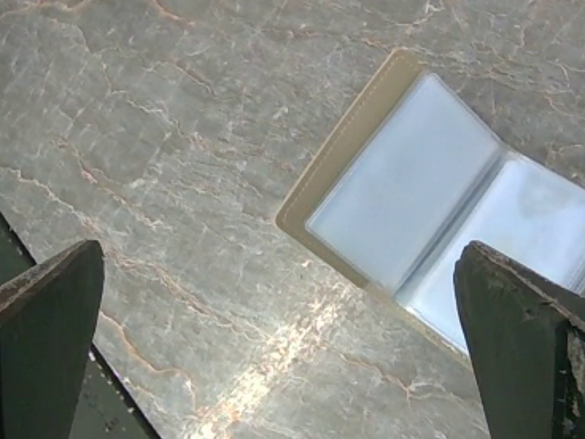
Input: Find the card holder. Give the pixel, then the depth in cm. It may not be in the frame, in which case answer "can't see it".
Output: (463,210), 30.8 cm
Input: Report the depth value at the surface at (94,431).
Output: The distance from the camera to the surface at (94,431) is 35.7 cm.
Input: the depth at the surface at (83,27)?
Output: The surface at (83,27) lies at roughly 44.7 cm from the camera.
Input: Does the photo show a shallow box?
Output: no
